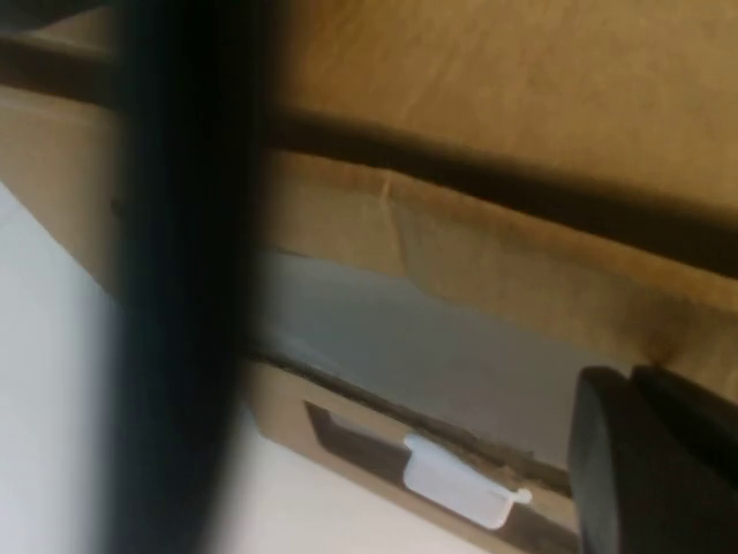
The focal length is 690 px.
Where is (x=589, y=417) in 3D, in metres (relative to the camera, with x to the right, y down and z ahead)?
(0.036, 0.021, 0.110)

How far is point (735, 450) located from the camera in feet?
0.29

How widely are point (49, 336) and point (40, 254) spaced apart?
7.9 cm

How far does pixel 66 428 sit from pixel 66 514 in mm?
55

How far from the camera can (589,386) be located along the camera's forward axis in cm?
11.0

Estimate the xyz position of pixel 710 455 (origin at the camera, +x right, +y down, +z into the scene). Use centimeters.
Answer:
(4.3, 2.1, 8.7)

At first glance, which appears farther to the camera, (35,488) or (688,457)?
(35,488)

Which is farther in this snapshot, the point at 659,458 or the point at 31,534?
the point at 31,534

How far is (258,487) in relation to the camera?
0.39 m

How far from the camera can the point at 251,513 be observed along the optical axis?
0.39 metres

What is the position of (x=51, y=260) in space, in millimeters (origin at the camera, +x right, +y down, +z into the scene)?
(-230, -18, 525)

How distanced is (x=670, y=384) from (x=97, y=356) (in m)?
0.42

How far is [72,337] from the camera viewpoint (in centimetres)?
48.0

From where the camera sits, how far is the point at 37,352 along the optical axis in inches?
18.86

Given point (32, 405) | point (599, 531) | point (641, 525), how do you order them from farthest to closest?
1. point (32, 405)
2. point (599, 531)
3. point (641, 525)

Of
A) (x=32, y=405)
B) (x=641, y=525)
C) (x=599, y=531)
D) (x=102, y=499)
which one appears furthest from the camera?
(x=32, y=405)

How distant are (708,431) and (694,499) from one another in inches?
0.79

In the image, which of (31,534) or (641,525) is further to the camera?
(31,534)

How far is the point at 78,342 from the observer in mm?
477

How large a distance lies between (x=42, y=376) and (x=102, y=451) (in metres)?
0.08

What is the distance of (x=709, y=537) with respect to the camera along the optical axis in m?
0.07

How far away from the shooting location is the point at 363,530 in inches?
14.37

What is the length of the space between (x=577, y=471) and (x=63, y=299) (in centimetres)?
45.6
